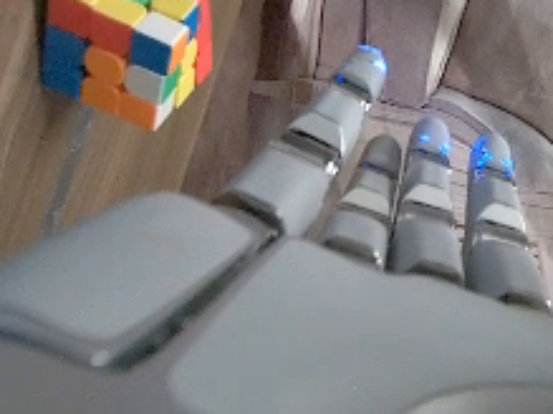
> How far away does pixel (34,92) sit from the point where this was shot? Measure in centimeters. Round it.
Roughly 33 centimeters
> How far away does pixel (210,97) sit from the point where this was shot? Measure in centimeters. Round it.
Roughly 63 centimeters
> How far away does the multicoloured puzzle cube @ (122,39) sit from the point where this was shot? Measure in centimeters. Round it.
Roughly 30 centimeters
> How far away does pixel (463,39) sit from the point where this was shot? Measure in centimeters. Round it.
Roughly 63 centimeters
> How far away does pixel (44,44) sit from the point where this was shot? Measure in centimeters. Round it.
Roughly 32 centimeters
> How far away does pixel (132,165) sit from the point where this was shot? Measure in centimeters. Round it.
Roughly 50 centimeters
